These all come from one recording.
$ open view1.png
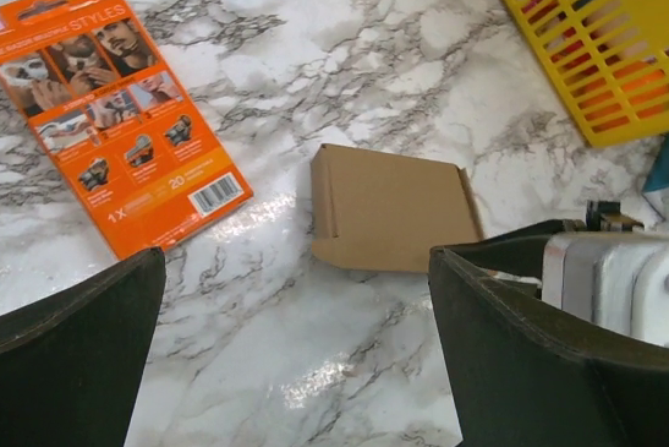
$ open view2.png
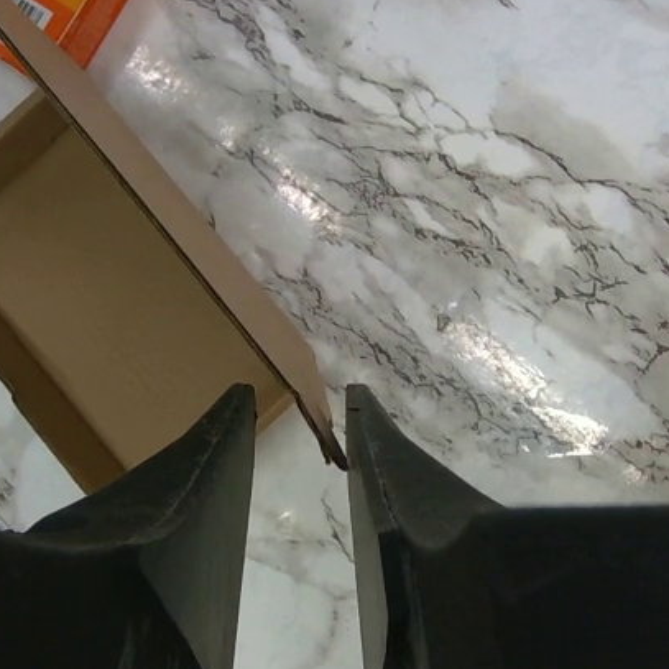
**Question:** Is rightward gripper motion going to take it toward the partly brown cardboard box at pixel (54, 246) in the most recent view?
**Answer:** No

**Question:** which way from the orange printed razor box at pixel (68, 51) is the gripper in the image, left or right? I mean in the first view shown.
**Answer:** Right

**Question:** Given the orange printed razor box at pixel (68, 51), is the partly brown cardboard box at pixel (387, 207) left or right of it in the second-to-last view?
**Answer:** Right

